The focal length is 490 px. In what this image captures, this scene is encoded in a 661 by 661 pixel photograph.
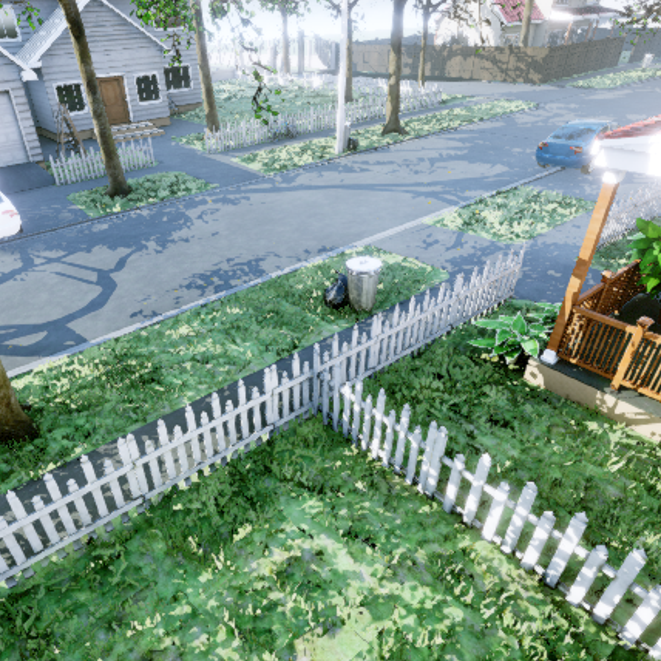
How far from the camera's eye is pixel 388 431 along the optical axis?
20.1 ft

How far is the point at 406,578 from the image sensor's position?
5.09 m

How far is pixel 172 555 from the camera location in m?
5.16

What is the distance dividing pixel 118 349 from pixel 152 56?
2166 centimetres

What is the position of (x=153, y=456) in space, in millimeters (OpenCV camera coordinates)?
(-2063, 1467, 5424)

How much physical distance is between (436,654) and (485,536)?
4.74 ft

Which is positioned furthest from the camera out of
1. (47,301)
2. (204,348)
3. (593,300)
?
(47,301)

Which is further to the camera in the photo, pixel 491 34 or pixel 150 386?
pixel 491 34

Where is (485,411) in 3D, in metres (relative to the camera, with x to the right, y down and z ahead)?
(2.18, 1.20, 7.42)

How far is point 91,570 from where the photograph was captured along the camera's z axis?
4873 mm

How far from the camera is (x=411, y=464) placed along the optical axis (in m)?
6.02

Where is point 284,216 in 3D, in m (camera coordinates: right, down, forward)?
(-1.46, -3.35, 15.00)

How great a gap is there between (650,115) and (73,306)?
95.9ft

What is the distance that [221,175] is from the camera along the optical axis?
18.8m

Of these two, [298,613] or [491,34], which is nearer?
[298,613]

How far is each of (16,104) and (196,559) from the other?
744 inches

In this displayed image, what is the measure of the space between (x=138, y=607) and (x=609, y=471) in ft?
18.9

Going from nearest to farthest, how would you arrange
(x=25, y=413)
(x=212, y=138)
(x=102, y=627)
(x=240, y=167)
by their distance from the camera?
(x=102, y=627) → (x=25, y=413) → (x=240, y=167) → (x=212, y=138)

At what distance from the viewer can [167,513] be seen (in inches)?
223

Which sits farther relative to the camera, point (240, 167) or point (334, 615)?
point (240, 167)

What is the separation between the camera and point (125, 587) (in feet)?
15.7

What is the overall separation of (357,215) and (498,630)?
39.9 feet

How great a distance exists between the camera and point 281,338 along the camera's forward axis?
912 centimetres
